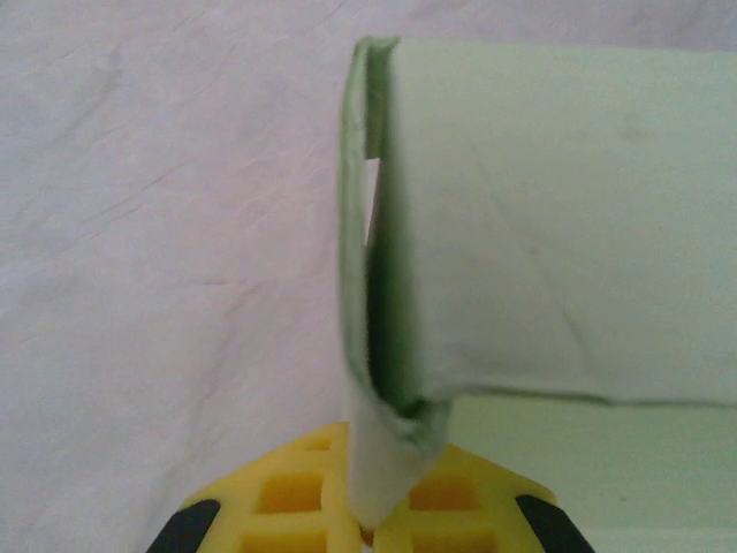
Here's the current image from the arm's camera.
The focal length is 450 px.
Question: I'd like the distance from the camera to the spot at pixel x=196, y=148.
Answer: Around 21.2 centimeters

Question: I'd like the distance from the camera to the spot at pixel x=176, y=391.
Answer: Around 17.5 centimeters

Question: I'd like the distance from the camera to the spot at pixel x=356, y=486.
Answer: Around 6.5 centimeters

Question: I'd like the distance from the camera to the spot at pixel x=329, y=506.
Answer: Around 6.3 centimeters

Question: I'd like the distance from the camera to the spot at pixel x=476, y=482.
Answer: Around 6.7 centimeters

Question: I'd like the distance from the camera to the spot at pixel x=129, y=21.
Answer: Around 23.6 centimeters

